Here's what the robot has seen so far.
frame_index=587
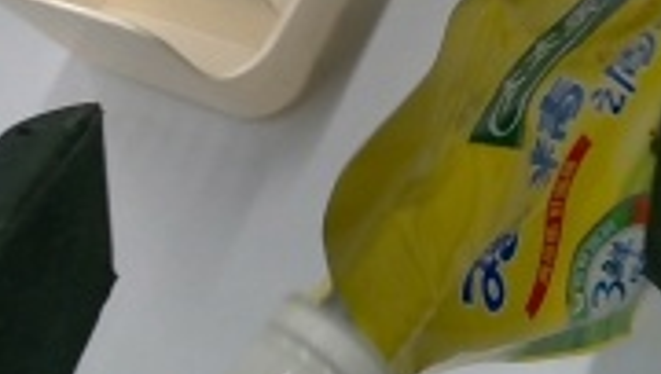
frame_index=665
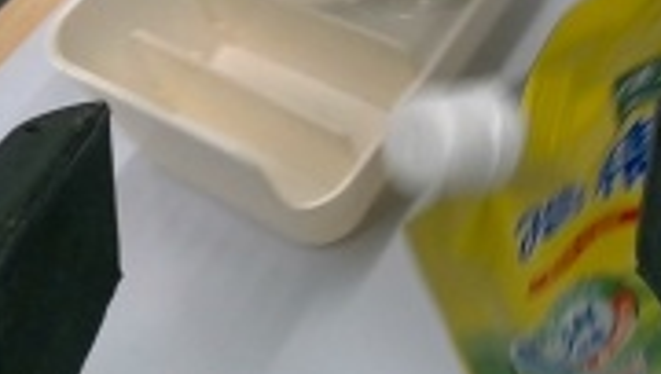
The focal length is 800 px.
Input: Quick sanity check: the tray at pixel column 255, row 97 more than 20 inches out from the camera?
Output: Nope.
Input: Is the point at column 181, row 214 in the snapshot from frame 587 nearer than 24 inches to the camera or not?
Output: Yep.
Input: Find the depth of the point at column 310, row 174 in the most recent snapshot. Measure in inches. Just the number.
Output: 14.5
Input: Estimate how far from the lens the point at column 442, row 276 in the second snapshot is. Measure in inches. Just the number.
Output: 8.1
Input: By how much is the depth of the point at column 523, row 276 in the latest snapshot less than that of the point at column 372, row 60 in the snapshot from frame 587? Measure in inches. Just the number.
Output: 4.8
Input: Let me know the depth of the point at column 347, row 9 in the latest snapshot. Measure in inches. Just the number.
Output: 16.9
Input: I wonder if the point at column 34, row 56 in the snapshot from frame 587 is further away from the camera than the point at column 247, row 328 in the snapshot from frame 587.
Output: Yep.
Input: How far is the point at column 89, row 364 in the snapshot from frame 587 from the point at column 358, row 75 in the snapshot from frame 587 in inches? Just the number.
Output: 6.2
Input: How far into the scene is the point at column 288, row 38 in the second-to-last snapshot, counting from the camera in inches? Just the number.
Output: 11.6
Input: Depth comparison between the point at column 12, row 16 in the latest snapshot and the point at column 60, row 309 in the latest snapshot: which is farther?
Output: point at column 12, row 16 in the latest snapshot
